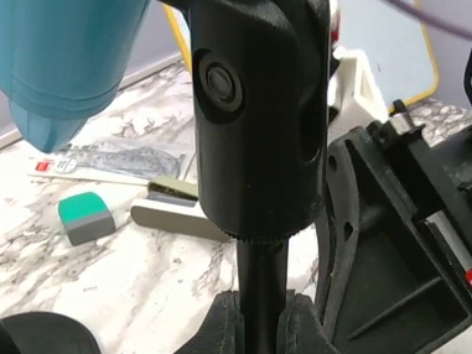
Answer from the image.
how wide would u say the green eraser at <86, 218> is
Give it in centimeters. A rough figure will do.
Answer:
Somewhere near 4 cm.
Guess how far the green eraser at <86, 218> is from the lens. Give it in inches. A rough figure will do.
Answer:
18 in or so.
